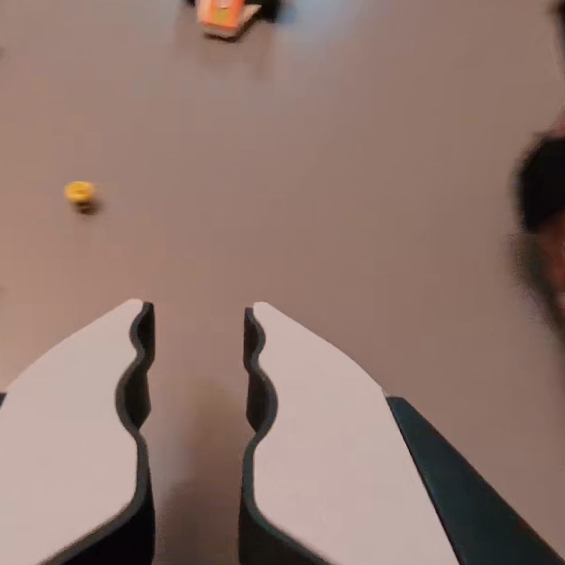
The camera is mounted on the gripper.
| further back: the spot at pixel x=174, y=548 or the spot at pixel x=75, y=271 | the spot at pixel x=75, y=271 |
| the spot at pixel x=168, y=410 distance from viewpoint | 7 inches |
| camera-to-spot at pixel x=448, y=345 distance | 8 inches |
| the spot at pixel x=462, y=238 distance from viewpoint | 9 inches |
